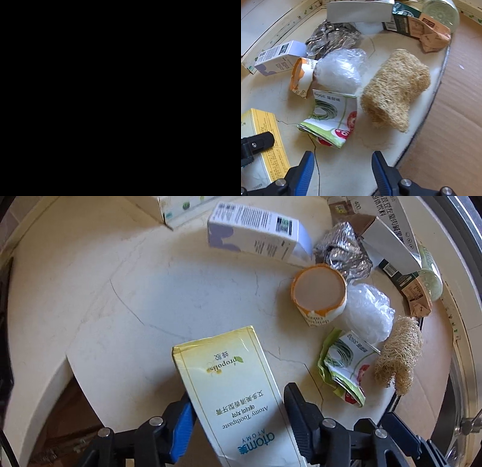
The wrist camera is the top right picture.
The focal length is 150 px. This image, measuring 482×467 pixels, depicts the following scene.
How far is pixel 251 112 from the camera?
0.147m

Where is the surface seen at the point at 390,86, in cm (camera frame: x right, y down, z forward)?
(2.6, -1.1, 13.0)

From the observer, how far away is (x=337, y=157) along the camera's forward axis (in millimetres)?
150

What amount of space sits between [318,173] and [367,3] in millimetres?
221

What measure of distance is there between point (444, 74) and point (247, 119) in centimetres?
25.9

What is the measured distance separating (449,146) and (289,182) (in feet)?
0.487

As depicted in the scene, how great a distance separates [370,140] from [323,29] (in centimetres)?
16.5

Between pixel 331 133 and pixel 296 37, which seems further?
pixel 296 37

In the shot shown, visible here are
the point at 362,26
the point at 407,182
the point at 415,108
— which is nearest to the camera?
the point at 407,182

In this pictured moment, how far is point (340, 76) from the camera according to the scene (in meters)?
0.152

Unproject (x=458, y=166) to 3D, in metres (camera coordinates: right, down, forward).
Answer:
(0.105, 0.065, 0.115)

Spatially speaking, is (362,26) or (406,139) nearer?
(406,139)

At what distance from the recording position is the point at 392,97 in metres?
0.126

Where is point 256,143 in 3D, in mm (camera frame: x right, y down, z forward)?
(-105, 44, 113)

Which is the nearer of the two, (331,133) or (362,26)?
(331,133)

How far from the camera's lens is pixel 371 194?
12.5 centimetres

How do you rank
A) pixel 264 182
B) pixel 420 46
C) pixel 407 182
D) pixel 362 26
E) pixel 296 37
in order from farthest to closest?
pixel 296 37, pixel 362 26, pixel 420 46, pixel 264 182, pixel 407 182

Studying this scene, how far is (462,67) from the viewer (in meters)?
0.166

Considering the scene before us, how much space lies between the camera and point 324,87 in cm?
19.1

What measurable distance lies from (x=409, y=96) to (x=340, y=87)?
2.94 inches

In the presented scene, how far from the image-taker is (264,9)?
231 millimetres

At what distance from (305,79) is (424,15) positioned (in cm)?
20.4

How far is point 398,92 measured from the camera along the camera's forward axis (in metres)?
0.130
